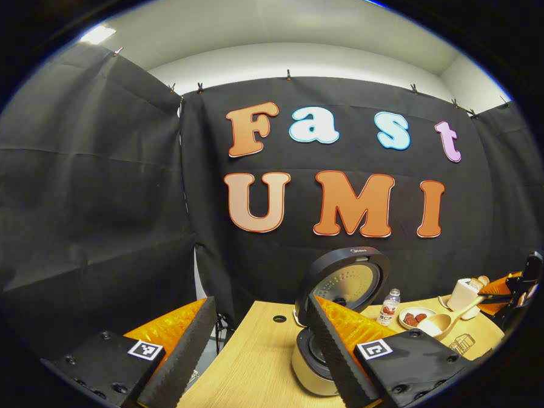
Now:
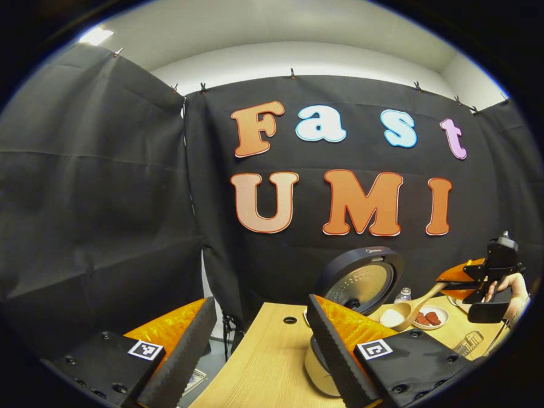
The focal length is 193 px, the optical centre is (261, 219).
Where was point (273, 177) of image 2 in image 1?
[266, 177]
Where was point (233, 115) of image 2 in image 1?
[228, 115]
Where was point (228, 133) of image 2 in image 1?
[223, 133]
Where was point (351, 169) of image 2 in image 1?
[343, 170]
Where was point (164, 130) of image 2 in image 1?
[160, 130]
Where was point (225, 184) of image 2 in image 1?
[218, 183]
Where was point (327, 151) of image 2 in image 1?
[319, 152]
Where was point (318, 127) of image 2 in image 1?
[311, 129]
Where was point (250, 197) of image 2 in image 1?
[242, 196]
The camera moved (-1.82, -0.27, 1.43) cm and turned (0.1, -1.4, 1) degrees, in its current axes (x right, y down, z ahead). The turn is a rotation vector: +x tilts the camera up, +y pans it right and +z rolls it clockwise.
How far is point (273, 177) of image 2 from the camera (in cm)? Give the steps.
Same point in image 1: (266, 177)
Lens distortion: too large to triangulate
Depth ≈ 87.4 cm
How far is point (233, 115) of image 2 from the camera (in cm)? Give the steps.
Same point in image 1: (228, 115)
Lens distortion: too large to triangulate
Depth ≈ 90.4 cm
